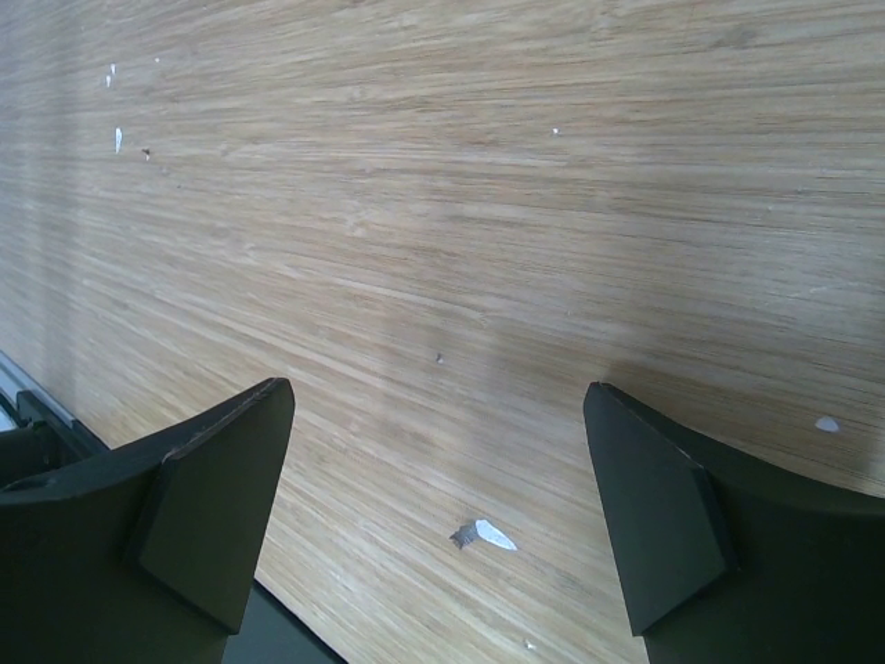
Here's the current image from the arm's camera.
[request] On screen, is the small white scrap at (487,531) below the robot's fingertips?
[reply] Yes
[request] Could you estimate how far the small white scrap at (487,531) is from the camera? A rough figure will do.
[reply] 182 mm
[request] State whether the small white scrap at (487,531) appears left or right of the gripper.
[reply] Right
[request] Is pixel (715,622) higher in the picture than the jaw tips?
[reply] No
